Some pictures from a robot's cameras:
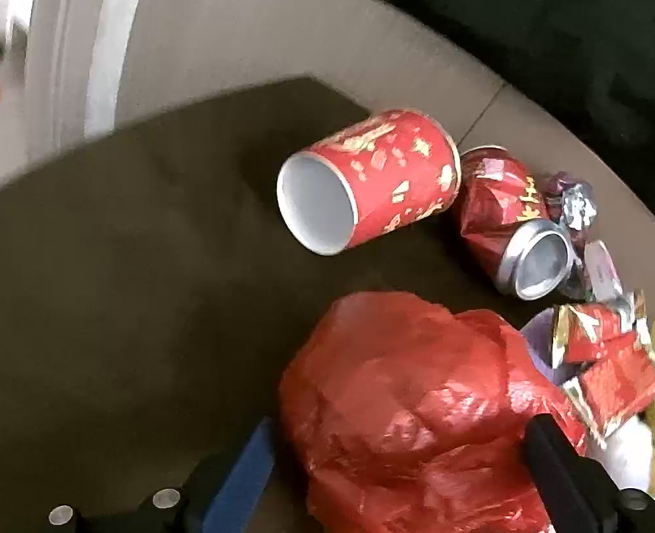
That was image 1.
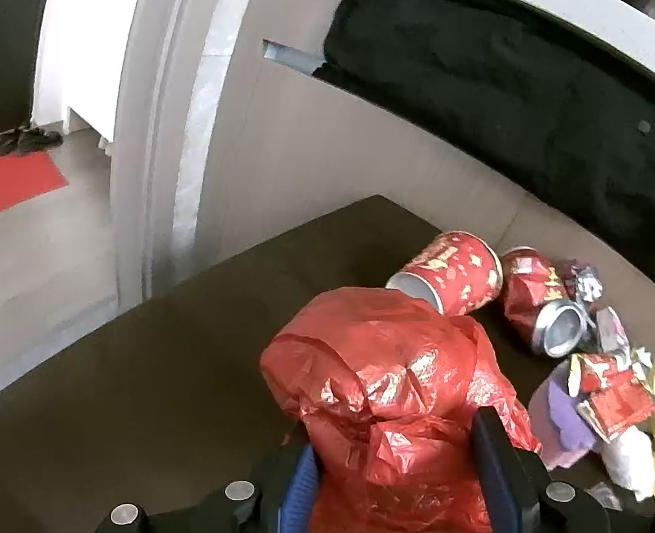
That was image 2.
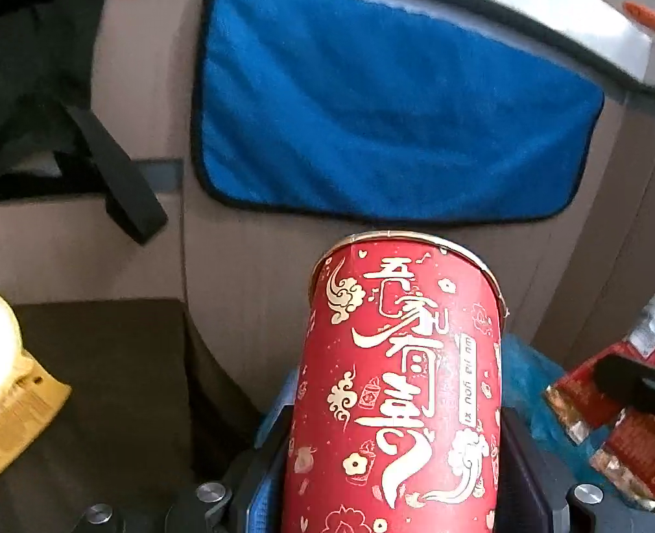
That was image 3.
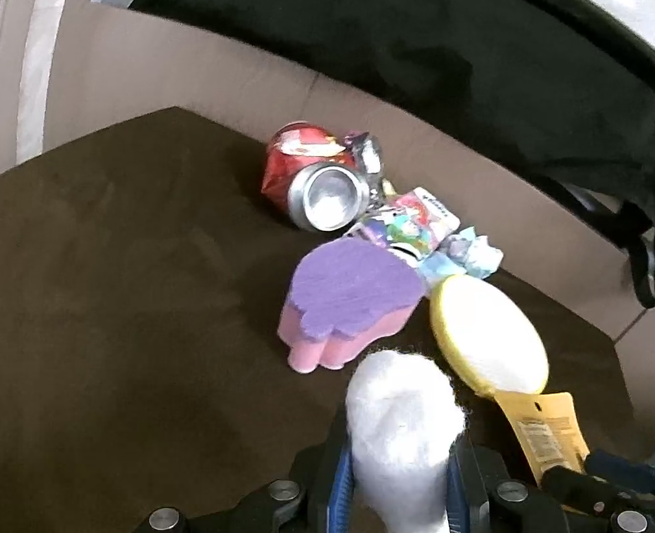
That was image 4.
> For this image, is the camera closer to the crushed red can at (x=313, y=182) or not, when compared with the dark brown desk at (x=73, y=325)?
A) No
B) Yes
A
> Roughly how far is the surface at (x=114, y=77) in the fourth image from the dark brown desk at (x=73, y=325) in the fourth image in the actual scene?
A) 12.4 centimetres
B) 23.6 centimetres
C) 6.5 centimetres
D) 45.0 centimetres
D
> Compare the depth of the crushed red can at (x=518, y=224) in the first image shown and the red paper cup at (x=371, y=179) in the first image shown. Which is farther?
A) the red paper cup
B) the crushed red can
B
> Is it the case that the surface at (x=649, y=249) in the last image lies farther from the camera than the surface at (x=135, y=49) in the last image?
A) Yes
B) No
B
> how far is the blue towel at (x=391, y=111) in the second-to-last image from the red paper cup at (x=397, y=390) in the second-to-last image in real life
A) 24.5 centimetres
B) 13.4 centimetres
A
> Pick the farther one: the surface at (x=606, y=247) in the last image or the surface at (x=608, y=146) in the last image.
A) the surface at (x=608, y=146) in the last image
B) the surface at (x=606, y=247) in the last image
B
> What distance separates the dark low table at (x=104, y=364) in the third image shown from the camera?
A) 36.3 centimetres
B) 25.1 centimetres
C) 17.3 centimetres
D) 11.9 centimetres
B
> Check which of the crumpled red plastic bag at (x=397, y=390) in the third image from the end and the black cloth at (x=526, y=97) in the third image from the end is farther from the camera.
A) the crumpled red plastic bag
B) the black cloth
B
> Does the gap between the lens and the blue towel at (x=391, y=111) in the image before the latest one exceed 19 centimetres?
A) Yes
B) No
A
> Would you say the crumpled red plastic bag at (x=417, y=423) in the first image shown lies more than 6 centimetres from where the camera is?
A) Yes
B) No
A
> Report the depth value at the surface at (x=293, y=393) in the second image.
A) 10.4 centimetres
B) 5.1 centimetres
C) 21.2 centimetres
A
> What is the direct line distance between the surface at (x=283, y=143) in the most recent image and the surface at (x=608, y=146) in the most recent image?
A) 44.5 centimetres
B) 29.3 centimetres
B
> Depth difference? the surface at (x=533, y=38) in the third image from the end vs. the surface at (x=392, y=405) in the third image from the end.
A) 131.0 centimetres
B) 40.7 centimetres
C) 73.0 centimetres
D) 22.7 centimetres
D
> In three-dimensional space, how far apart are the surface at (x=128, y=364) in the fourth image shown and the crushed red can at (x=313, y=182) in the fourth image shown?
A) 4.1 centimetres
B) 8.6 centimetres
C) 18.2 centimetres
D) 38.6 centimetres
C
